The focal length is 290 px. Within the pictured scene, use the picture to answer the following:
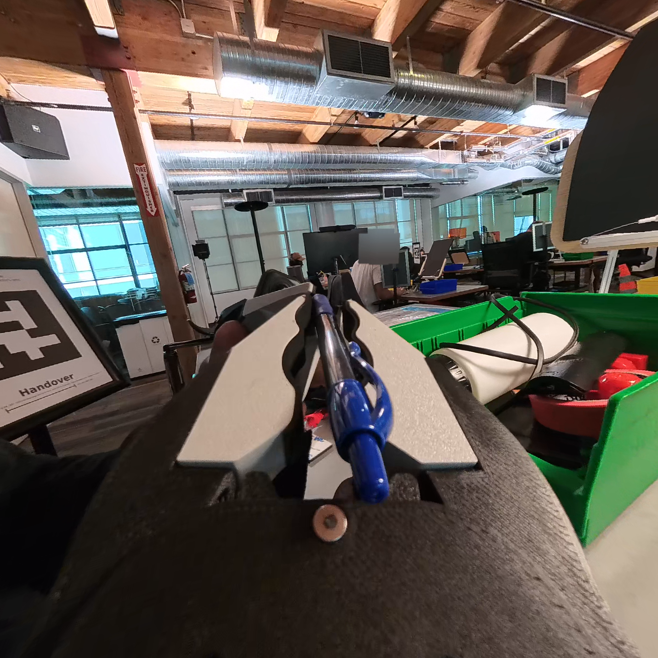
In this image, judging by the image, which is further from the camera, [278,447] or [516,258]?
[516,258]

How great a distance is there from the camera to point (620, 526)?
17.5 centimetres

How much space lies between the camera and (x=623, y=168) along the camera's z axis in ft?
1.540

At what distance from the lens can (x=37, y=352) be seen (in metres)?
0.498

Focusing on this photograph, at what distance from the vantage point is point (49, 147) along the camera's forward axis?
3.105 meters

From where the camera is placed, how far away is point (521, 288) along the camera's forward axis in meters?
3.592

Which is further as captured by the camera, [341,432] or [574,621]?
[341,432]

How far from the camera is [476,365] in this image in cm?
28.8

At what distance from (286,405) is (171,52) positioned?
3662 mm

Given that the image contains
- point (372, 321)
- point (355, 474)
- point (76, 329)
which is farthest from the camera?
point (76, 329)

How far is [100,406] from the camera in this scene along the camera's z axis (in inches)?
113.97

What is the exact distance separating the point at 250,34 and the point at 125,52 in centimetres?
105.2

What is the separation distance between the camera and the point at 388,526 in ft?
0.167

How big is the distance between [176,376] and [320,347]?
59.1 cm

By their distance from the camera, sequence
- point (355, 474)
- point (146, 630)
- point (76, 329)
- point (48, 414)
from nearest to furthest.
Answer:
point (146, 630) < point (355, 474) < point (48, 414) < point (76, 329)

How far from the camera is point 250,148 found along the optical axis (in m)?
4.240

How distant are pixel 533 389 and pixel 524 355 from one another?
0.062 m

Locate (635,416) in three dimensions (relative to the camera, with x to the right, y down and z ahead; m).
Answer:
(0.157, 0.045, 0.145)

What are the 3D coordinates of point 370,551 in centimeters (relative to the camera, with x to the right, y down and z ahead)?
(0.7, 3.7, 4.8)

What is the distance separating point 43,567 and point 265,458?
321 mm

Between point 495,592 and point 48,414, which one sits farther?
point 48,414

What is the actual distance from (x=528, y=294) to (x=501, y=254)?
12.656 feet

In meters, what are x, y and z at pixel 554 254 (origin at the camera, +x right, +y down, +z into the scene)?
(3.138, -1.029, 3.937)
